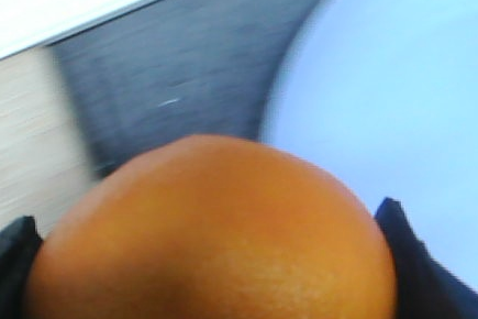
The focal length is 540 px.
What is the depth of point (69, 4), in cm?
22.8
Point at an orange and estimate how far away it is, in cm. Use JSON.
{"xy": [211, 296], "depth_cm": 8.2}
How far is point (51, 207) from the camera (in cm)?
20.4
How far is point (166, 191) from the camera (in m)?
0.092
